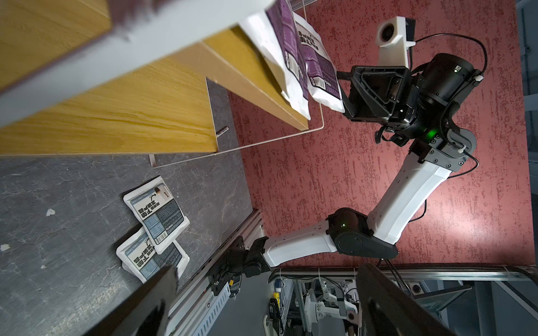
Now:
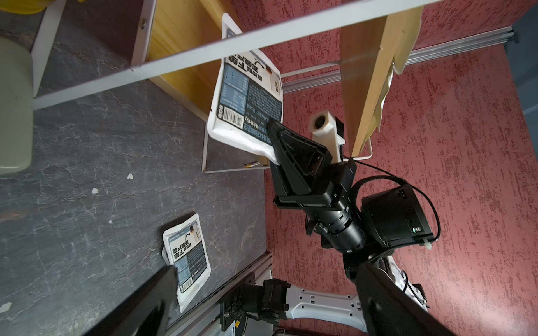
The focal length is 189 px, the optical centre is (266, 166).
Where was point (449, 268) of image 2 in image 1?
hidden
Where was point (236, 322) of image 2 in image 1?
[230, 282]
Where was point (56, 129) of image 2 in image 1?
out of view
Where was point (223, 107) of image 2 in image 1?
moved
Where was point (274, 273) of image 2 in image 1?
[265, 226]
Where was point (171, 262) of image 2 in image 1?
[136, 271]
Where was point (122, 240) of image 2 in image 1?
[66, 276]
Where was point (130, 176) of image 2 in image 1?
[51, 212]
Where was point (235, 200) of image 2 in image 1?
[204, 178]
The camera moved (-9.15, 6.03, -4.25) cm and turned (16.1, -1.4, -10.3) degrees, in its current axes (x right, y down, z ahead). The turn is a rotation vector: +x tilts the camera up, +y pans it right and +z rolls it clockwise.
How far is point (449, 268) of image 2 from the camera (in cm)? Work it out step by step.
In image 1: hidden, so can't triangulate
Depth ≈ 64.8 cm
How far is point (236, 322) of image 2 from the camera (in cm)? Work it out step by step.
In image 1: (230, 282)
Lens distortion: small, but non-square pixels can throw off triangulation
Depth ≈ 52.4 cm
